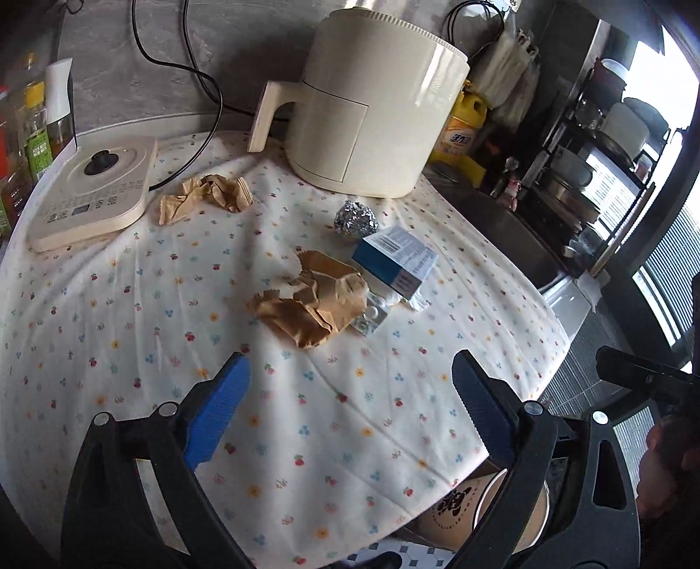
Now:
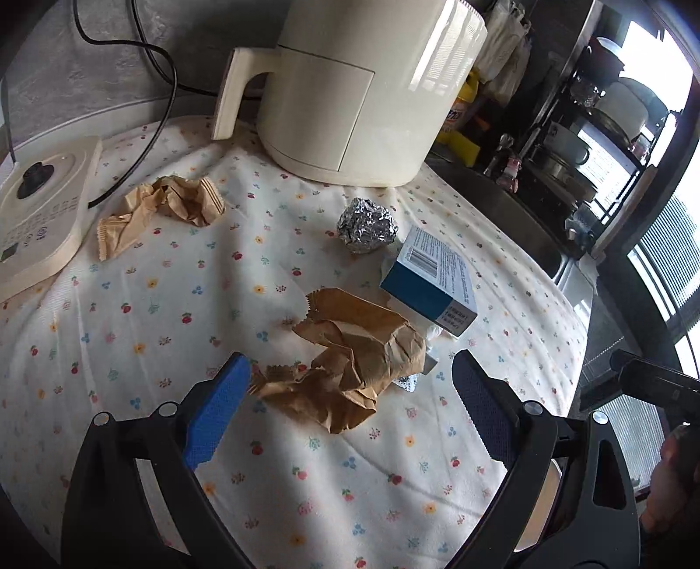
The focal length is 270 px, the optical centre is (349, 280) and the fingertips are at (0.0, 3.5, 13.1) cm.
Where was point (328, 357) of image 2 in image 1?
[304, 291]
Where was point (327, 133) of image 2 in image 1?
[334, 152]
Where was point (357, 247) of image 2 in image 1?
[346, 236]
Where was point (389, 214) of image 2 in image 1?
[370, 212]
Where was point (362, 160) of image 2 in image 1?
[362, 175]
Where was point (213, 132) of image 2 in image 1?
[249, 145]
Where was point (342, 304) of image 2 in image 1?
[320, 263]
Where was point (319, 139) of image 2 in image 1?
[328, 156]
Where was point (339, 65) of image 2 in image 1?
[342, 100]
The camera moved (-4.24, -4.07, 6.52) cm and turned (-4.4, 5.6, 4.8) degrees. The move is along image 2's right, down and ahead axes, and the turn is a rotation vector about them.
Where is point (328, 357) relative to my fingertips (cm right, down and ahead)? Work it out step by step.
Same point in image 1: (304, 291)
Lens distortion: small
Corrected for the turn = (304, 291) rotated by (4.4, -5.6, -4.8) degrees = (277, 275)
Shift in y = 275 − 357 = -82 px
Pixels from centre = 275 − 280 = -5 px
Depth = (focal length × move down − pixels from centre × move ahead) ÷ shift = (270 × (-4.07) − (-5) × 6.52) ÷ (-82) = (-1098.9 − (-32.6)) ÷ (-82) = -1066.3 ÷ (-82) = 13.0 cm
Right of the camera = (x − centre x) × depth ÷ focal length = (328 − 349) × 13.0 ÷ 270 = -1.0 cm
Down from the camera = (y − centre y) × depth ÷ focal length = (357 − 280) × 13.0 ÷ 270 = 3.7 cm
Offset = (right, down, depth) − fingertips = (-1.0, 3.7, 13.0) − (0.0, 3.5, 13.1) = (-1.0, 0.2, -0.1) cm
Would the fingertips close on that exact spot? yes
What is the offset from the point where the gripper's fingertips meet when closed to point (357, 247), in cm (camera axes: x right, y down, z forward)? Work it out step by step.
Same point in image 1: (346, 236)
Lens distortion: small
Corrected for the turn = (346, 236) rotated by (4.4, -5.6, -4.8) degrees = (315, 216)
Shift in x = 315 − 357 = -42 px
Pixels from centre = 315 − 349 = -34 px
Depth = (focal length × move right − pixels from centre × move ahead) ÷ shift = (270 × (-4.24) − (-34) × 6.52) ÷ (-42) = (-1144.8 − (-221.68)) ÷ (-42) = -923.12 ÷ (-42) = 22.0 cm
Right of the camera = (x − centre x) × depth ÷ focal length = (357 − 349) × 22.0 ÷ 270 = 0.7 cm
Down from the camera = (y − centre y) × depth ÷ focal length = (247 − 280) × 22.0 ÷ 270 = -2.7 cm
Offset = (right, down, depth) − fingertips = (0.7, -2.7, 22.0) − (0.0, 3.5, 13.1) = (0.7, -6.2, 8.9) cm
Would the fingertips close on that exact spot? no
